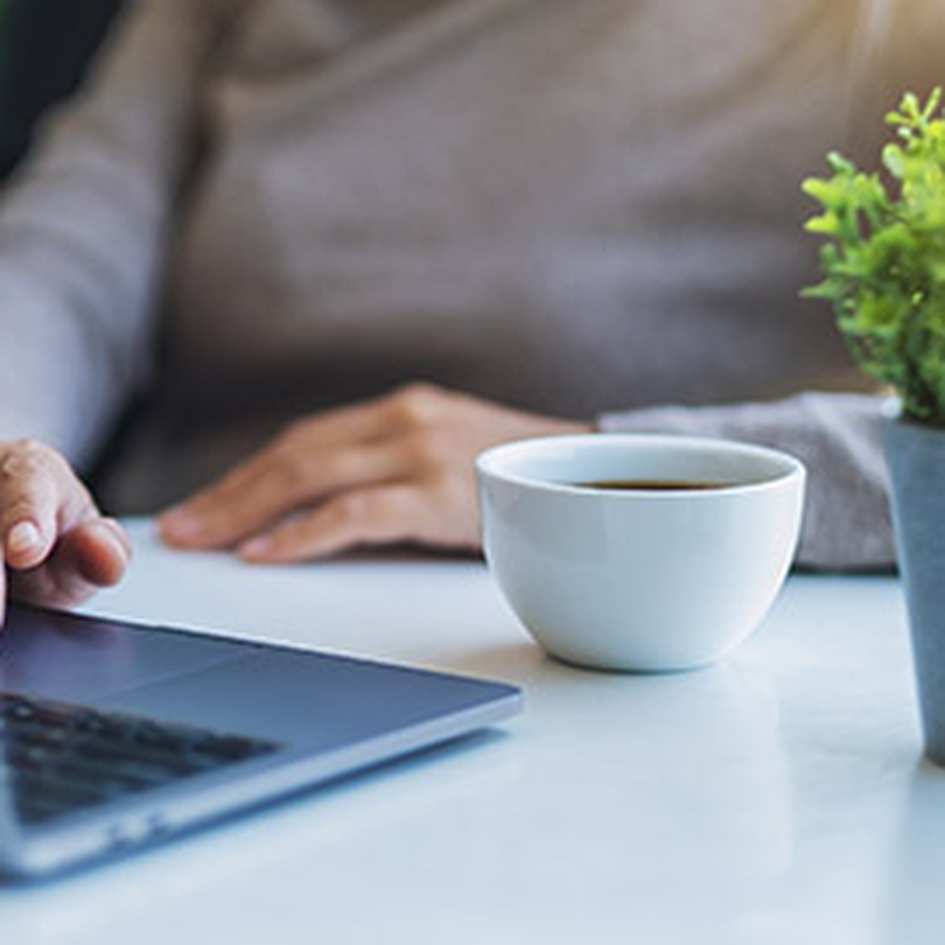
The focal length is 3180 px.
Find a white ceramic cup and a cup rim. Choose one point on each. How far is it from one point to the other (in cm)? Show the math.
White ceramic cup: pixel (638, 544), depth ≈ 99.1 cm
Cup rim: pixel (666, 442), depth ≈ 106.6 cm
Difference across the image ≈ 3.8 cm
Depth difference = 106.6 - 99.1 = 7.5 cm
Total distance = √(difference across the image² + depth difference²) = √(3.8² + 7.5²) = 8.4 cm
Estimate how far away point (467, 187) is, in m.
1.47
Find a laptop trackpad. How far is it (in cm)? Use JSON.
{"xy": [92, 656], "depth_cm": 98.2}
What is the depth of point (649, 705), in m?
0.98
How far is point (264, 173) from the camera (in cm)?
152.3
